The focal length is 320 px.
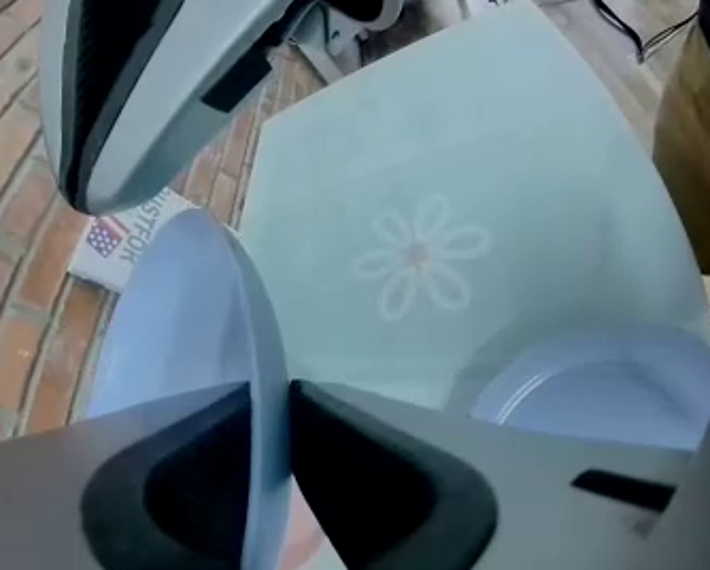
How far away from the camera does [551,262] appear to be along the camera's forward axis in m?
0.326

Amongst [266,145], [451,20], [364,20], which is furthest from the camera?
[451,20]

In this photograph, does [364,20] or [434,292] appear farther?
[434,292]

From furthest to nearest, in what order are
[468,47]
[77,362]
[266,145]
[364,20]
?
[266,145], [468,47], [77,362], [364,20]

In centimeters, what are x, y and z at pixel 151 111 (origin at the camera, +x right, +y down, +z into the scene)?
(-5.1, -4.4, 6.4)

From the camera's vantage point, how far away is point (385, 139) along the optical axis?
1.602 ft

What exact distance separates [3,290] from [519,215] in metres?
0.606

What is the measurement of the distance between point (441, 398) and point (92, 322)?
433 millimetres

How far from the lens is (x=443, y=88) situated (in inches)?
18.19

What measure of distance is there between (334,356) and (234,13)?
0.385 m

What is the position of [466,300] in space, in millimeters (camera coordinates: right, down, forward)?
(121, 19, 358)

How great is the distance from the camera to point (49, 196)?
0.292m

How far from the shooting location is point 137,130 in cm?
6.6

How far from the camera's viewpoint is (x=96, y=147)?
68 millimetres

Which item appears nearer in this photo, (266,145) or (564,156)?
(564,156)

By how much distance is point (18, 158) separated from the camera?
0.249 meters

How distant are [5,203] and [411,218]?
0.527m

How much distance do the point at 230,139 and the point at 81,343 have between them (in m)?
0.522

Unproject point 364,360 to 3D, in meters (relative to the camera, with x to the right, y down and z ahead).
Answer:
(0.012, 0.089, 0.390)

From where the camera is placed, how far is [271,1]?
5.4cm

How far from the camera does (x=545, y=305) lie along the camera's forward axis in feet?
1.043

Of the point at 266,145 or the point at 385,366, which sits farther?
the point at 266,145

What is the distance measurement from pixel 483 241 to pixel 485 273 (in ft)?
0.124
